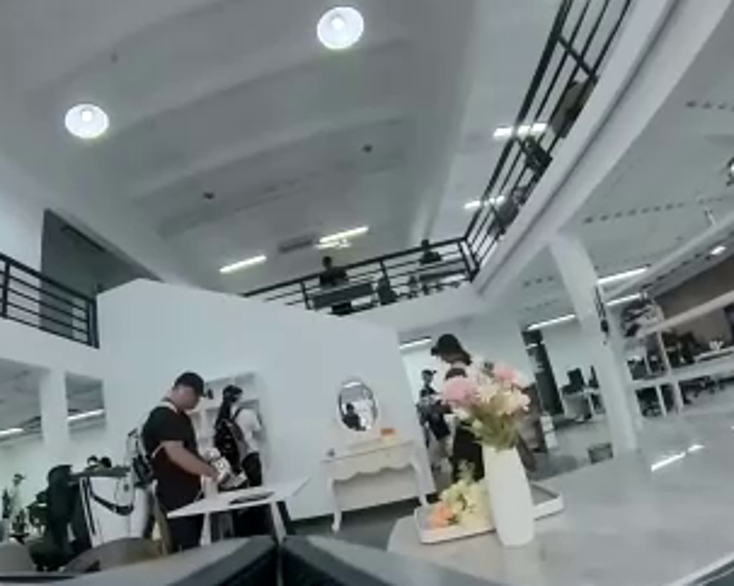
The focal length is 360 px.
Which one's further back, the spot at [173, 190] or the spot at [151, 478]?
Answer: The spot at [173, 190].
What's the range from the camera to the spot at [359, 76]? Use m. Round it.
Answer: 5.4 meters.
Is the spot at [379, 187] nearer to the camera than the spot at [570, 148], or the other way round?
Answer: The spot at [570, 148].
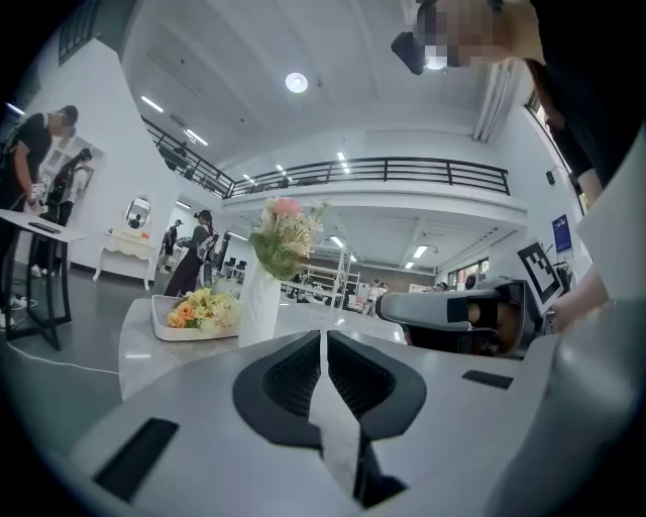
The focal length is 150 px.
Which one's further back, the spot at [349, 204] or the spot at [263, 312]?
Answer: The spot at [349, 204].
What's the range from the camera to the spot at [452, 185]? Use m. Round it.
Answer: 2.1 meters.
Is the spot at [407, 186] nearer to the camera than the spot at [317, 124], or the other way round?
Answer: The spot at [407, 186].
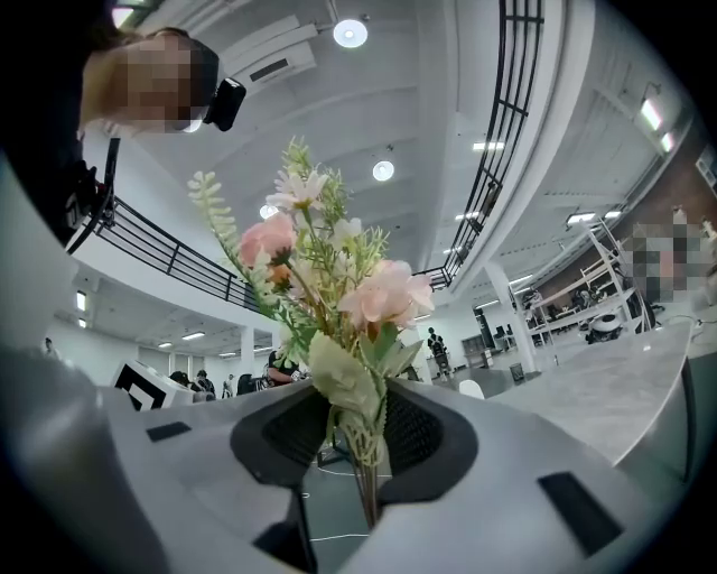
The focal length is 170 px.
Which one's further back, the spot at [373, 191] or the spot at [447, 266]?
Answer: The spot at [447, 266].
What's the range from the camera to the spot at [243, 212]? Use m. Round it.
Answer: 4.5 meters.
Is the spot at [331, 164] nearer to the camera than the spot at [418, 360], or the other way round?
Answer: The spot at [418, 360].
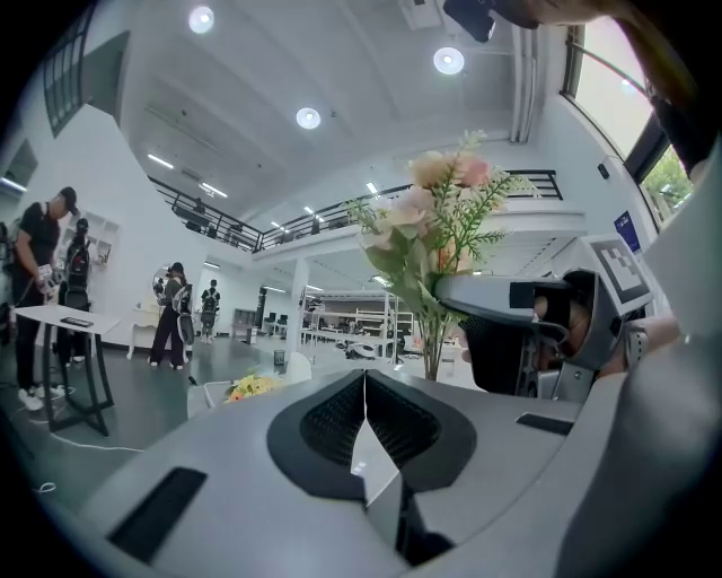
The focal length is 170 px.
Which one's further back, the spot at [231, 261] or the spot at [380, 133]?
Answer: The spot at [231, 261].
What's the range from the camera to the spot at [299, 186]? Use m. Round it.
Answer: 4.9 meters.
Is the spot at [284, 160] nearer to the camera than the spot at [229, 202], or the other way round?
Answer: The spot at [284, 160].
